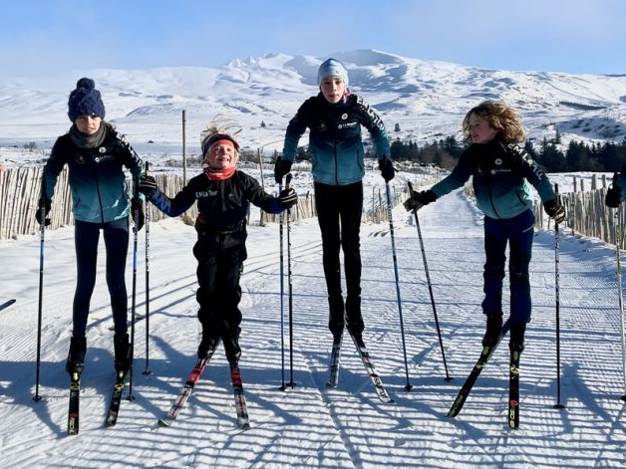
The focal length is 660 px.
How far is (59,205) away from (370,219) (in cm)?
2203

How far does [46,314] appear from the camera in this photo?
6769 millimetres

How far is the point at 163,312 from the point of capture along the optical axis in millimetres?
7073

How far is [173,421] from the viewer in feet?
12.7

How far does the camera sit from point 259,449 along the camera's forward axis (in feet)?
11.4

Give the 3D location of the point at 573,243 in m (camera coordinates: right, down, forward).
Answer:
(6.84, 0.23, 17.11)

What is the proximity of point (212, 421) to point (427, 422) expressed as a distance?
4.14 ft

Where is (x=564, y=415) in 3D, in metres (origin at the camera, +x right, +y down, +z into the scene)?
(1.51, 1.09, 3.92)

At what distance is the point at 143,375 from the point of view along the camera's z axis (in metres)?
4.86

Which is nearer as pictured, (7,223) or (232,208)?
(232,208)

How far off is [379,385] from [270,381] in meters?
0.83

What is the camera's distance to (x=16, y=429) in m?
3.84

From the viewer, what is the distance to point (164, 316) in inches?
271

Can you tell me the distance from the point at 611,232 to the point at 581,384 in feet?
41.2

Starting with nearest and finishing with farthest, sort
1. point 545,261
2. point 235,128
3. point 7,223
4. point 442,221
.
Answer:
point 235,128, point 545,261, point 7,223, point 442,221

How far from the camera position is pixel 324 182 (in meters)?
4.89

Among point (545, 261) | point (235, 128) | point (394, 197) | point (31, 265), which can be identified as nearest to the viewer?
point (235, 128)

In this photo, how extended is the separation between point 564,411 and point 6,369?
4009 millimetres

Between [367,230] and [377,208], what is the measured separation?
47.4 ft

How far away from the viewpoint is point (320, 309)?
24.6 ft

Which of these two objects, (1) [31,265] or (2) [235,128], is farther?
(1) [31,265]

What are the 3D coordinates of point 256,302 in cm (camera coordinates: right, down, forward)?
(-69, 83, 805)

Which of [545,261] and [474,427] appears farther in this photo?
[545,261]
